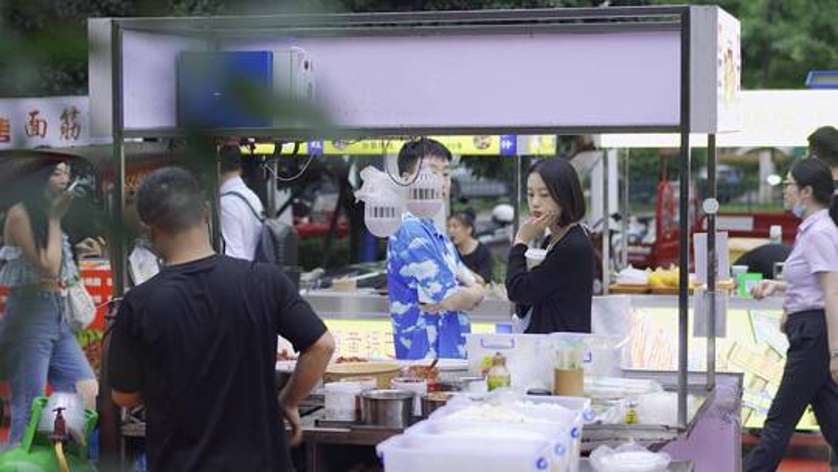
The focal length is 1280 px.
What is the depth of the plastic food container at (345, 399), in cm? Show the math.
Edge pixels: (342, 381), (342, 421)
Real size ≈ 14.0 cm
Apparent size = 421 - 381 = 40 px
Depth = focal length × real size / apparent size = 1280 × 14.0 / 40 = 448.0 cm
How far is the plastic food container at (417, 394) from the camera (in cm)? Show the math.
Edge pixels: (413, 378), (413, 416)
Real size ≈ 13.9 cm
Apparent size = 416 - 378 = 38 px
Depth = focal length × real size / apparent size = 1280 × 13.9 / 38 = 468.2 cm
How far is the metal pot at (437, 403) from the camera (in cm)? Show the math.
Edge pixels: (421, 415), (453, 392)
Real size ≈ 13.4 cm
Apparent size = √((453 - 421)² + (415 - 392)²) = 39 px
Depth = focal length × real size / apparent size = 1280 × 13.4 / 39 = 439.8 cm
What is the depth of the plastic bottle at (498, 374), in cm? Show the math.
Edge pixels: (498, 352), (498, 388)
Real size ≈ 12.8 cm
Apparent size = 388 - 352 = 36 px
Depth = focal length × real size / apparent size = 1280 × 12.8 / 36 = 455.1 cm
